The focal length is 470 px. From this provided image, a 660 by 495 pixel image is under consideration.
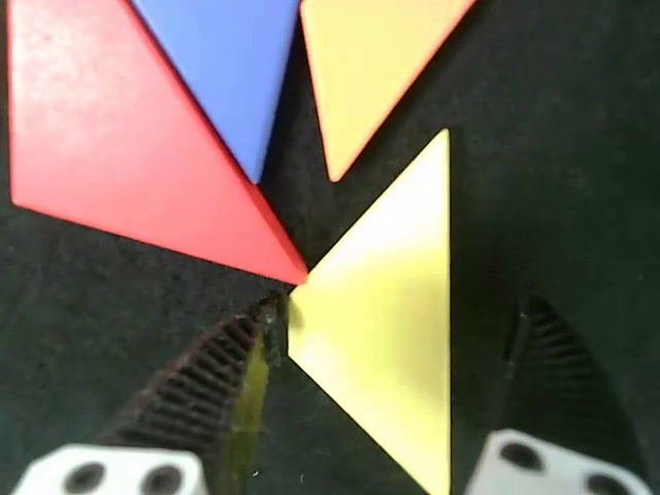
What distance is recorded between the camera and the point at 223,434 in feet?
0.271

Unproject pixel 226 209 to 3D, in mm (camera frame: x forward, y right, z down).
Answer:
(111, -23, -7)

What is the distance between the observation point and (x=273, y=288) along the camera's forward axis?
0.127 meters

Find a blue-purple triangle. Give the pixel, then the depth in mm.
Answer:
(232, 63), 98 mm

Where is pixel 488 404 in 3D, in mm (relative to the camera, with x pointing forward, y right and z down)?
(143, 50, 50)

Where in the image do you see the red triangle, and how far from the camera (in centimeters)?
(123,144), 10.5 centimeters

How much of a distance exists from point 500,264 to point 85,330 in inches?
4.57

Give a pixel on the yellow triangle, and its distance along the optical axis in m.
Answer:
[393, 320], 0.128 m

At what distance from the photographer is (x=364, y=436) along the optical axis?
15.2 cm

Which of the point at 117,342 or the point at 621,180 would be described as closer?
the point at 621,180

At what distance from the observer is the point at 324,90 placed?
3.86 inches

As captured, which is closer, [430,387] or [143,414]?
[143,414]

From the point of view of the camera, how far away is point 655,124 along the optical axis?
10.1 cm

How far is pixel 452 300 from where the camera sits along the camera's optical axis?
126mm

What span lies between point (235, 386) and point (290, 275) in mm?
33

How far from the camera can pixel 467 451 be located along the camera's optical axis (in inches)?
6.01

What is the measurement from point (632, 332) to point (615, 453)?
64 mm

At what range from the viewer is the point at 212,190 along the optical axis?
0.109m

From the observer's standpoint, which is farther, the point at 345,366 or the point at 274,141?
the point at 345,366
